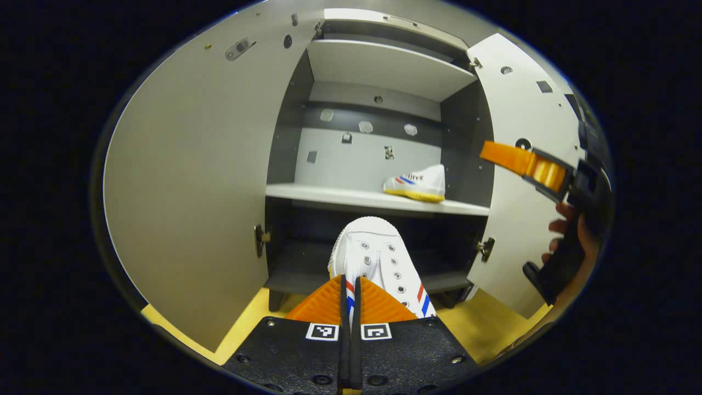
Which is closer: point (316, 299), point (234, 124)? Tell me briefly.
Should be point (316, 299).
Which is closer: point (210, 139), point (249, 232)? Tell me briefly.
Should be point (210, 139).
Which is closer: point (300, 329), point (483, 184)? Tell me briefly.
Should be point (300, 329).
